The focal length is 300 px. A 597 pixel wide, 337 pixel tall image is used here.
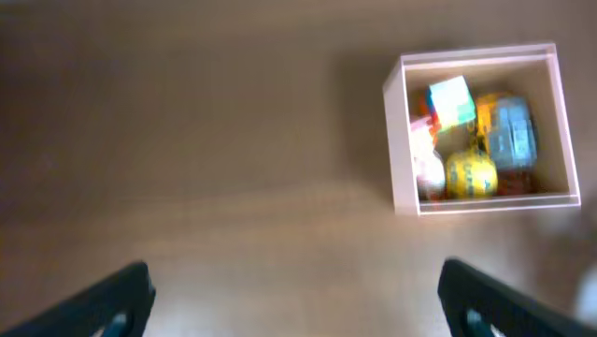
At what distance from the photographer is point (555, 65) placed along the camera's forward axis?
1.202ft

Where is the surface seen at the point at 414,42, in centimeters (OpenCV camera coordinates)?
(18.9, -20.5, 49.1)

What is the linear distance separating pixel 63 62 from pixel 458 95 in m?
0.649

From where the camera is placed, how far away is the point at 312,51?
19.70 inches

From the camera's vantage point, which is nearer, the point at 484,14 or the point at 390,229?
the point at 390,229

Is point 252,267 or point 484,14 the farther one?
point 484,14

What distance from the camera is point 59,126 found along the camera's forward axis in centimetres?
51.1

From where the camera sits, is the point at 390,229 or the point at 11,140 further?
the point at 11,140

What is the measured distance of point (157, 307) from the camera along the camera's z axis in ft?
1.511

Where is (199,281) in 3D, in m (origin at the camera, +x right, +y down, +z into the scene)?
(-0.151, 0.172, 0.462)

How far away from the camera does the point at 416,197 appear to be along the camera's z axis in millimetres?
359

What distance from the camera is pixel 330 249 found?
45.6 cm

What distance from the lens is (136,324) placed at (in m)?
0.087

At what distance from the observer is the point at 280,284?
17.87 inches

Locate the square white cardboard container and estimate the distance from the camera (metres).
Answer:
(401,140), 0.401 metres

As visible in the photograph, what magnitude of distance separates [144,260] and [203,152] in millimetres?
192

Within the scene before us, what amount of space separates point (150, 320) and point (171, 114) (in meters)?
0.324

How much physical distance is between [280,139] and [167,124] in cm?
19.0
